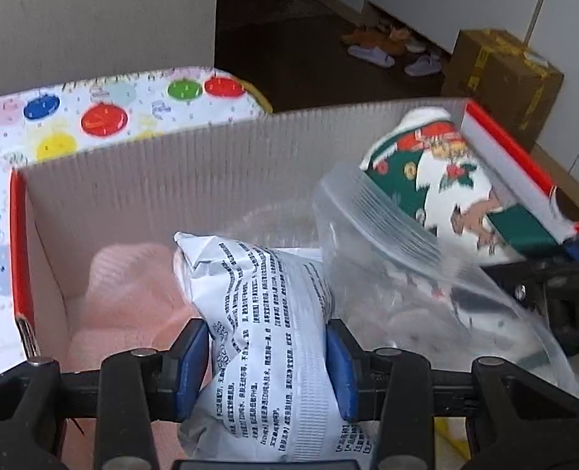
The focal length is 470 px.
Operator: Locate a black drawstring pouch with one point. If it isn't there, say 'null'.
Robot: null
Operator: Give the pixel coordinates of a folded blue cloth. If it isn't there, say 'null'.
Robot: null
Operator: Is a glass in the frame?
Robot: no
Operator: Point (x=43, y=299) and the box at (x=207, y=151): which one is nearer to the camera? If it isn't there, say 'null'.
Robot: point (x=43, y=299)
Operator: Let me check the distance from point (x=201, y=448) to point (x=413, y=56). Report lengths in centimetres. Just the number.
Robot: 233.9
